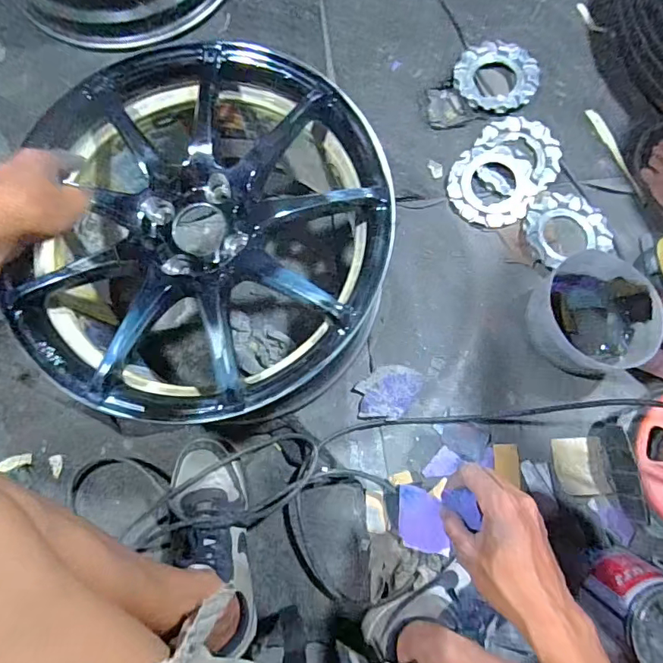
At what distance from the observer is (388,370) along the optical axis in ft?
2.254

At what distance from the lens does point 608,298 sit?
665 millimetres

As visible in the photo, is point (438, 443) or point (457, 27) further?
point (457, 27)

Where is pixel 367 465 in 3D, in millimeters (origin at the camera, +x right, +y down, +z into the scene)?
(51, 189, 667)

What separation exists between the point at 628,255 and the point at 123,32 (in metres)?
0.877

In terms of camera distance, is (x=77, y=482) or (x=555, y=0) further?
(x=555, y=0)

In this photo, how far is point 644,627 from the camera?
0.512 m

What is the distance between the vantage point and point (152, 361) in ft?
2.243

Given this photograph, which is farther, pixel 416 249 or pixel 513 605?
pixel 416 249

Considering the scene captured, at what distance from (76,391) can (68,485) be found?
0.259 m

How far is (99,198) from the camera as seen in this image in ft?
1.658

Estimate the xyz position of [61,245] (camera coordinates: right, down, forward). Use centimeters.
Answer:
(-32.6, -10.4, 57.0)

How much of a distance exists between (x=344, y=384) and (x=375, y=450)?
10.3 cm

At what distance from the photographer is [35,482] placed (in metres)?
0.653

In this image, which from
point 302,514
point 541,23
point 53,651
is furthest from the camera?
point 541,23

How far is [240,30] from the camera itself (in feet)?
2.655

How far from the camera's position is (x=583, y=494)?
2.159 ft

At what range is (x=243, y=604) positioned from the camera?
550mm

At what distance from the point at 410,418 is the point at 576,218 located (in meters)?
0.399

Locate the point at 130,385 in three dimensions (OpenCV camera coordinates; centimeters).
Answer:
(-21.2, 5.7, 49.8)

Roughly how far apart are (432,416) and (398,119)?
1.576ft

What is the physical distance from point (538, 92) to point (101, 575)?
0.872 m

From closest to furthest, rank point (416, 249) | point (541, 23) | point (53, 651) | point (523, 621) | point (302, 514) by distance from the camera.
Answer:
point (53, 651), point (523, 621), point (302, 514), point (416, 249), point (541, 23)
